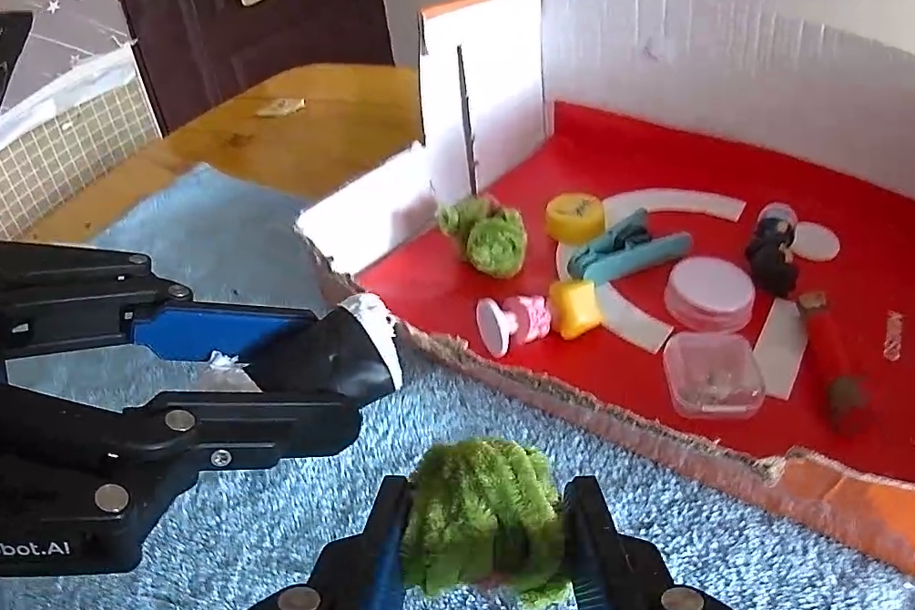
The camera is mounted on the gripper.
Q1. If this image were projected onto a see-through screen, is the box seen at (725, 67) on the left or right for viewers behind the screen?
A1. left

Q2. With col = 1 - int(2 * x / width), which index would the box seen at (725, 67) get, column 0 or column 1?
A2. column 0

